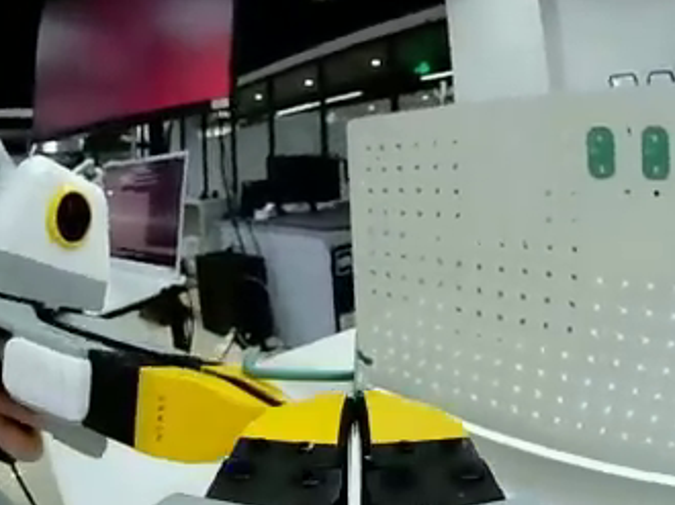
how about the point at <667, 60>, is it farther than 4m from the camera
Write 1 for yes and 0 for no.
0

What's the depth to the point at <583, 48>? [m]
Around 2.235m

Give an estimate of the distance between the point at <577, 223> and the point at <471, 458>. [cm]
Around 32.8cm

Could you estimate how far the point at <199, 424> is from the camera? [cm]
Around 10.8cm

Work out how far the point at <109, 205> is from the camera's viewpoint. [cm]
Around 91.2cm

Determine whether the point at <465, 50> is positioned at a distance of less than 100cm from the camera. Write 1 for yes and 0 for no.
0

